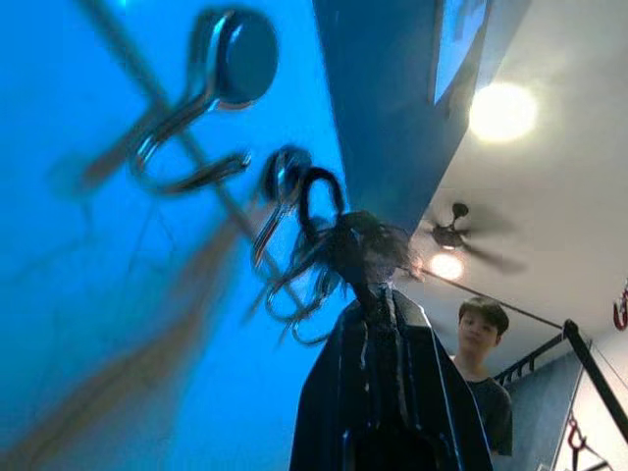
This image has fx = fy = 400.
From where the picture was taken, the hook @ (230, 70) is about 7.7 cm away.
Of the two, point (343, 160) and point (12, 456), the one nearest the camera is point (12, 456).
Measured from the camera, point (297, 456) is 6.7 cm away.
The camera depth at point (72, 286) is 7.4 cm.
The camera sees point (103, 302) at a depth of 8.2 cm.
